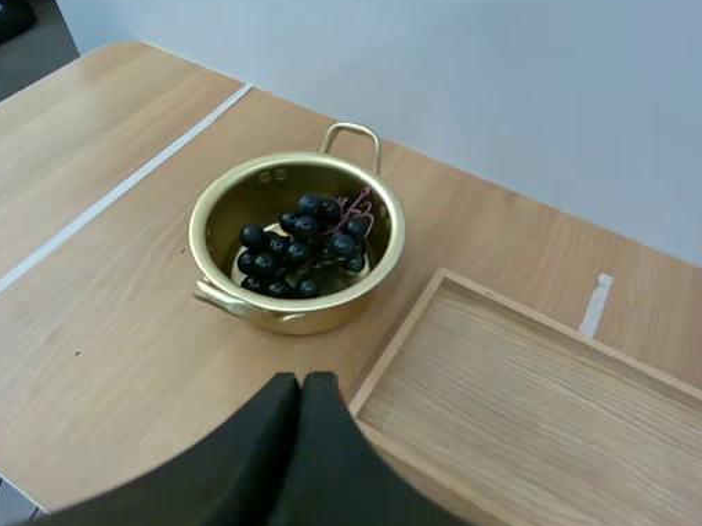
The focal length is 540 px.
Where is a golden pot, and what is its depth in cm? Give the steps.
Location: (260, 189)
Edges: (261, 157), (334, 326)
Apparent size = sqrt((334 - 261)^2 + (326 - 157)^2) = 184 px
Physical size: about 15.8 cm
Distance from the camera = focal length * physical size / apparent size = 540 * 15.8 / 184 = 46.4 cm
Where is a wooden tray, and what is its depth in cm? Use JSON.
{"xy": [571, 449], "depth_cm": 37.2}
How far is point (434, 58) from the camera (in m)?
0.490
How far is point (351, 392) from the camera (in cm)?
40.2
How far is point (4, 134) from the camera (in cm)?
57.1
